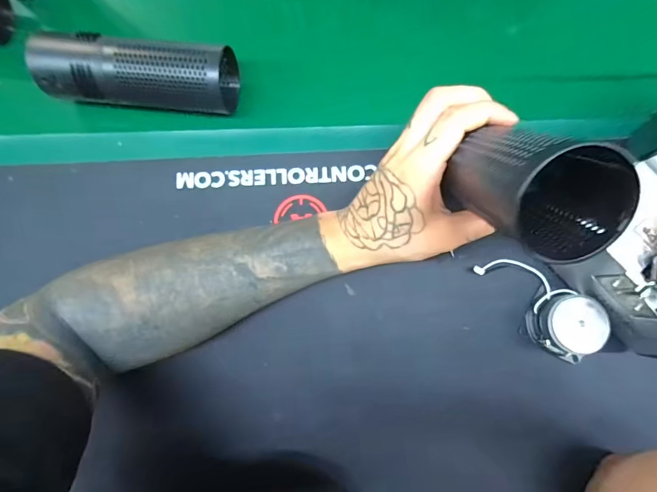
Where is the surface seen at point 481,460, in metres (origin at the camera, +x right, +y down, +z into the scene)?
(0.127, 0.179, 0.308)

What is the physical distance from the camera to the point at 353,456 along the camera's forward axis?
1.002 ft

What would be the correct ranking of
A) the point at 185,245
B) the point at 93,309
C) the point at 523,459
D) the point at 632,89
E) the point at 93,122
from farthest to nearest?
the point at 93,122 > the point at 632,89 > the point at 523,459 > the point at 185,245 > the point at 93,309

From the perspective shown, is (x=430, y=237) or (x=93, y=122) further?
(x=93, y=122)

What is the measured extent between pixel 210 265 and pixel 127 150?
180 millimetres

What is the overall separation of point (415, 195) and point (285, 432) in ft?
0.695

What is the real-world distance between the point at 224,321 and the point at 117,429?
4.99 inches

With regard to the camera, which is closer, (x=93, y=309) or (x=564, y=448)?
(x=93, y=309)

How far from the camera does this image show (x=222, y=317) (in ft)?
0.909

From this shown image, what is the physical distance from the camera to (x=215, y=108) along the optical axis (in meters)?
0.325

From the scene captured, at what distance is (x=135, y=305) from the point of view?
0.247m

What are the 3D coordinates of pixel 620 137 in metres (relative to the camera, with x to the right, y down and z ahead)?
(0.253, -0.094, 0.320)

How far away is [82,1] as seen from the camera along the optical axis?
424 mm

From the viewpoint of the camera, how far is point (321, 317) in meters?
0.317

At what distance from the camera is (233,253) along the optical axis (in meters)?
0.268

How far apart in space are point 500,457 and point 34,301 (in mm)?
367

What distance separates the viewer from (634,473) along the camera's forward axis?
0.212 meters

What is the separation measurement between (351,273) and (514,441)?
0.192 meters

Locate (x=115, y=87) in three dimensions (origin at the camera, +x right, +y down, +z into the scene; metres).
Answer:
(-0.186, -0.138, 0.324)

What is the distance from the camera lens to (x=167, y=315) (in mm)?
255

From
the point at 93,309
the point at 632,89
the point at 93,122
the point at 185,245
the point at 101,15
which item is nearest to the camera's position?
the point at 93,309

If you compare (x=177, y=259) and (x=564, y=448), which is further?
(x=564, y=448)

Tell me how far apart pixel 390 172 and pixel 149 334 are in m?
0.197
